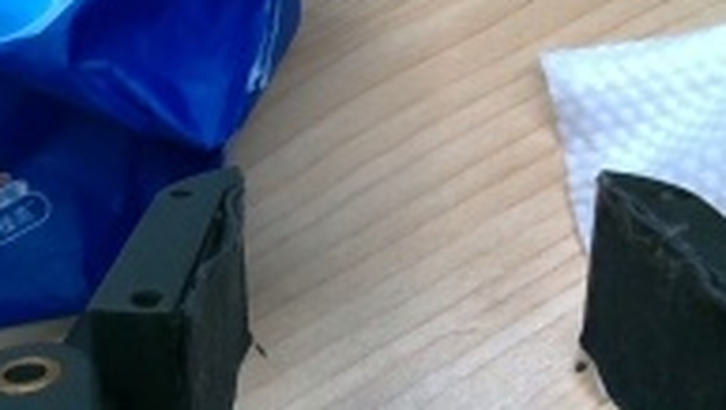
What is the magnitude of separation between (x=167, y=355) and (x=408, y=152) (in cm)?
10.3

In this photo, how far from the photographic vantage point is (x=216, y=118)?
0.114 meters

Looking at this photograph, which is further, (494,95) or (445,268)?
(494,95)

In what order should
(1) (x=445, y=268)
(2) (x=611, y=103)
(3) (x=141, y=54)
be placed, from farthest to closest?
1. (2) (x=611, y=103)
2. (1) (x=445, y=268)
3. (3) (x=141, y=54)

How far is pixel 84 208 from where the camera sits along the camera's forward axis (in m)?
0.130

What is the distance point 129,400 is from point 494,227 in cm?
9.6

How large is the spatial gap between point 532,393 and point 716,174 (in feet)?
0.200

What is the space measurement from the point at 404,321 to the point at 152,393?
0.245ft

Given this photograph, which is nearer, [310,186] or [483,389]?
[483,389]

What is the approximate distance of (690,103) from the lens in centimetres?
17.2

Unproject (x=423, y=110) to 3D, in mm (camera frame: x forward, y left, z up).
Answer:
(174, -12, 20)

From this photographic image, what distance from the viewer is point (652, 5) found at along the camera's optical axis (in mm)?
199

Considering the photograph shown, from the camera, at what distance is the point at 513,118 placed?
0.173m

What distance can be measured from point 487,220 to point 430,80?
40mm

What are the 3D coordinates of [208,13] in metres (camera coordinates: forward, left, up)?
(0.132, 0.025, 0.031)

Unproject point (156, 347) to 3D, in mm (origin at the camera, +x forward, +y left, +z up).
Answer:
(69, 18, -12)

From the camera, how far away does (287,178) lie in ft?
0.528

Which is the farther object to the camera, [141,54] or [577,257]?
[577,257]

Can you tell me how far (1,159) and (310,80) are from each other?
0.242ft

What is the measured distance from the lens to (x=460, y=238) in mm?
152

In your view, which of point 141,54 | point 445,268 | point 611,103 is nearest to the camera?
point 141,54

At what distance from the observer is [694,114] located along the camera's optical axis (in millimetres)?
169

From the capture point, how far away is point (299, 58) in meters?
0.184
